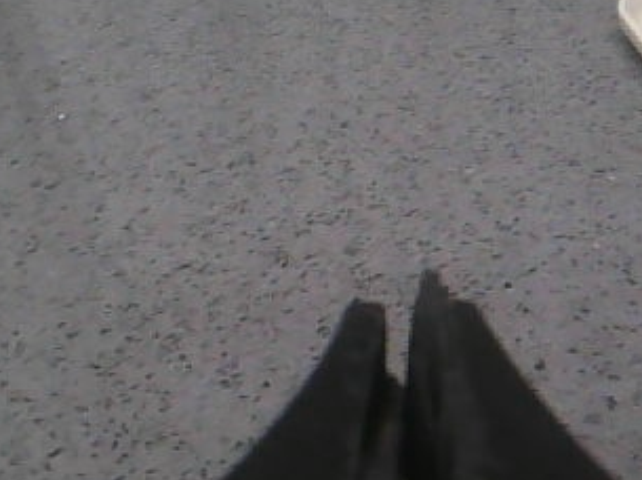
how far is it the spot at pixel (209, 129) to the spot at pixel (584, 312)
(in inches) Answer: The spot at pixel (209, 129) and the spot at pixel (584, 312) are 6.7 inches apart.
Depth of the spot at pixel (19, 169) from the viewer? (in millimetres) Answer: The depth of the spot at pixel (19, 169) is 375 millimetres.
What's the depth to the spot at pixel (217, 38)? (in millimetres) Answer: Measured from the camera, the spot at pixel (217, 38) is 459 millimetres away.
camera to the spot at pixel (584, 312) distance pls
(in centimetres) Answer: The estimated depth of the spot at pixel (584, 312) from the camera is 26.3 centimetres.
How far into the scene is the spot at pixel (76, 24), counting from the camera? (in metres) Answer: The distance from the camera to the spot at pixel (76, 24) is 0.498 metres.
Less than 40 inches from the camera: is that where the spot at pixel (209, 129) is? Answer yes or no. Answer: yes
